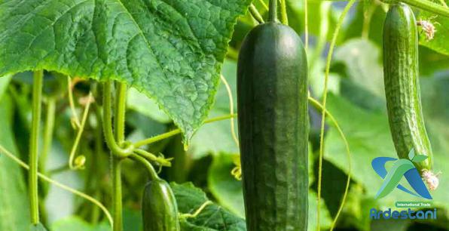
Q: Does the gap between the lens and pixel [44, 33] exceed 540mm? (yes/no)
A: yes
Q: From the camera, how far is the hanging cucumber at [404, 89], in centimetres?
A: 102.0cm
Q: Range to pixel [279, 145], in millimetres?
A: 933mm
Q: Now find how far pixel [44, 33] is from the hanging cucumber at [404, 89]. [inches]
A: 12.5in
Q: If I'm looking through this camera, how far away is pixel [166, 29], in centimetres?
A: 93.7cm
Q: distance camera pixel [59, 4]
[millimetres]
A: 955mm
